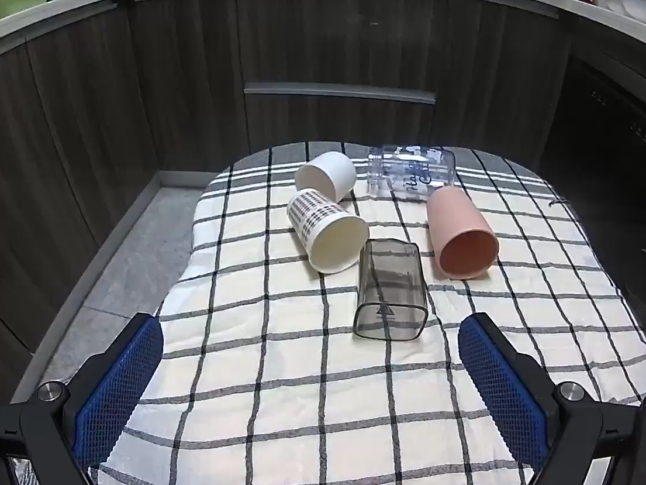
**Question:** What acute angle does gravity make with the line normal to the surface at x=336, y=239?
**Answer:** 83°

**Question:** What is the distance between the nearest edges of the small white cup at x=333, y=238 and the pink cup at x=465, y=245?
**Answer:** 7 cm

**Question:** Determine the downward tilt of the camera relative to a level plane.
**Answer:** 43°

